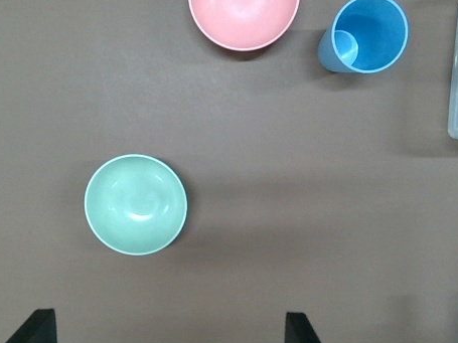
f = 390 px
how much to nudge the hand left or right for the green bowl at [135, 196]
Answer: 7.8 centimeters to the left
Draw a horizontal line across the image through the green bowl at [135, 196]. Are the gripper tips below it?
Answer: yes
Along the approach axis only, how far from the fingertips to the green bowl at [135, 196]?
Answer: 39.6 centimeters
